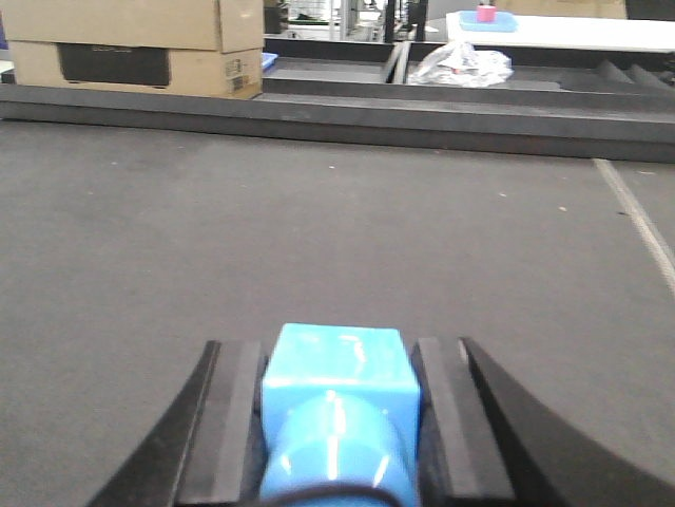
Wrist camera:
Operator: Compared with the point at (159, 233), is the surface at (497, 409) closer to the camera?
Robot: Yes.
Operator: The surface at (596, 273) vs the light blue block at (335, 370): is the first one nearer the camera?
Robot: No.
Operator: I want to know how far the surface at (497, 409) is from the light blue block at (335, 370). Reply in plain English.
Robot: The surface at (497, 409) and the light blue block at (335, 370) sit about 1.2 inches from each other.
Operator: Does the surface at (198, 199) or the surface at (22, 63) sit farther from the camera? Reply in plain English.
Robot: Depth comparison of the surface at (198, 199) and the surface at (22, 63): the farther is the surface at (22, 63).
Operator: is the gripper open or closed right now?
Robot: closed around something
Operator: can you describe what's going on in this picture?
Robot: a gripper at the bottom of the view has a shiny bright blue object between its dark fingers, over a dark grey surface. a dark raised edge runs along the far side, with a cardboard box, some crumpled clear plastic and a white surface around it.
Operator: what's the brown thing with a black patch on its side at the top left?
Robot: it's a cardboard box.
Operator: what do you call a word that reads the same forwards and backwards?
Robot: a palindrome
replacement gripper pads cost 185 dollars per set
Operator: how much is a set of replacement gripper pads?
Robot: 185 dollars
